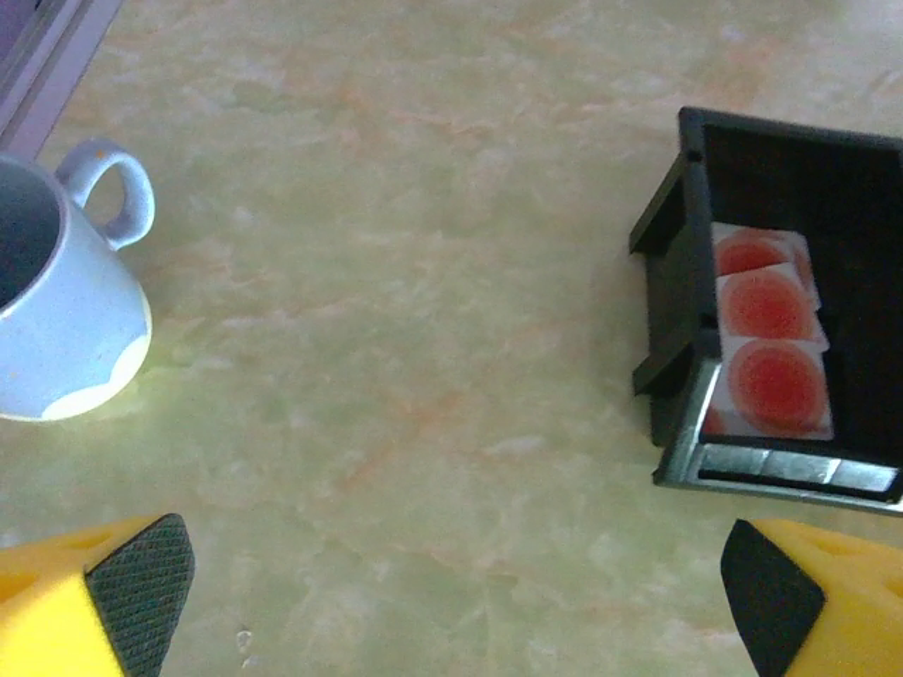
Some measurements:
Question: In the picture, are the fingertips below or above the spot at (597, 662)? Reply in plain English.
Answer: The fingertips appear above the spot at (597, 662) in the picture.

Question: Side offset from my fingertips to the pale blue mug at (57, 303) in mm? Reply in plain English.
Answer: Roughly 150 mm to the left for the pale blue mug at (57, 303).

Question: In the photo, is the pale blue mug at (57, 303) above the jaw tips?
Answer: Yes.

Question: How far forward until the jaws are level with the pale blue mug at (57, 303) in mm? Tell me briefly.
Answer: Around 112 mm to go.

